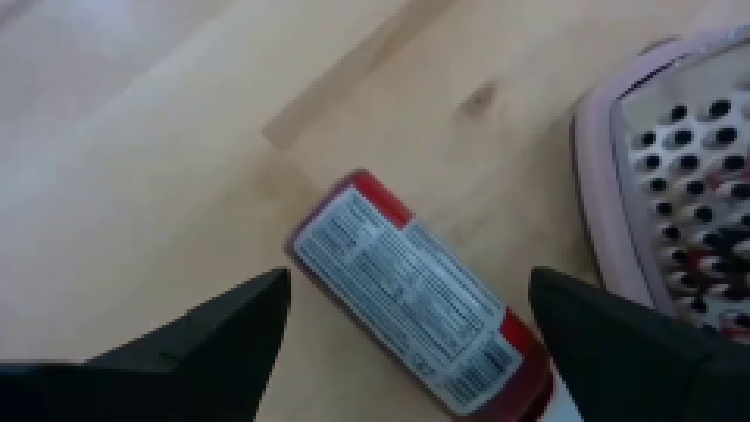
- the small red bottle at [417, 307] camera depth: 9.9 cm
